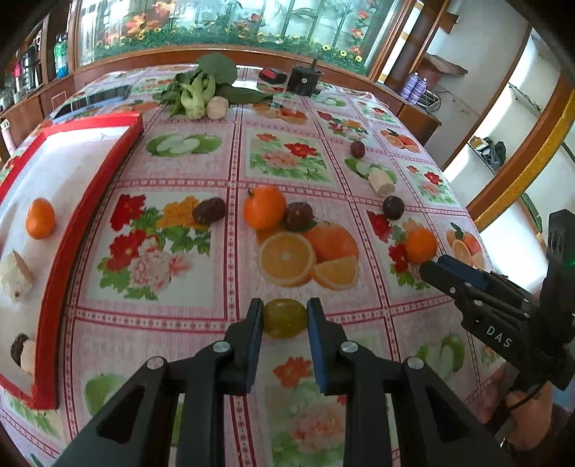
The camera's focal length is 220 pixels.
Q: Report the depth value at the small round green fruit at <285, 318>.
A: I'd estimate 0.112 metres.
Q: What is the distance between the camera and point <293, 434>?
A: The camera is 0.099 metres from point <293, 434>.
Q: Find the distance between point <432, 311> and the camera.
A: 0.175 metres from the camera.
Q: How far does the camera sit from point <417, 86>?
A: The depth is 0.909 metres.
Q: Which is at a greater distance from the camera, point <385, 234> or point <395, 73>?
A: point <395, 73>
